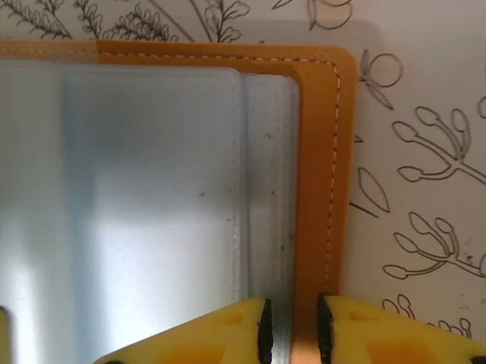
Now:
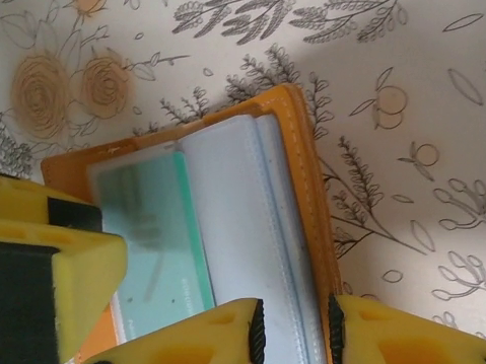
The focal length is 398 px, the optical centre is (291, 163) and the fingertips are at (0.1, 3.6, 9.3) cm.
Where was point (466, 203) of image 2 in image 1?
[437, 143]
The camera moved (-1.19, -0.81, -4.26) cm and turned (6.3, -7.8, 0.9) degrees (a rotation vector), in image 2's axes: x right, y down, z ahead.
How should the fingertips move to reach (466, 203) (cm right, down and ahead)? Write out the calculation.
Same point in image 1: (437, 143)
Lens distortion: small
Without the rotation = (437, 143) rotated by (-6.3, 7.8, -0.9) degrees = (502, 184)
Disparity in x = 502 - 466 = 36 px
Pixels from centre = 502 - 291 = 211 px
Depth = (focal length * move right - pixels from centre * move ahead) / disparity = (398 * (-1.19) - 211 * (-4.26)) / 36 = (-473.62 - (-898.86)) / 36 = 425.24 / 36 = 11.8 cm
Right of the camera = (x - centre x) * depth / focal length = (466 - 291) * 11.8 / 398 = 5.2 cm
Down from the camera = (y - centre y) * depth / focal length = (203 - 163) * 11.8 / 398 = 1.2 cm
Offset = (right, down, depth) - fingertips = (5.2, 1.2, 11.8) - (0.1, 3.6, 9.3) = (5.1, -2.4, 2.5) cm
Would closing now pinch that exact spot? no
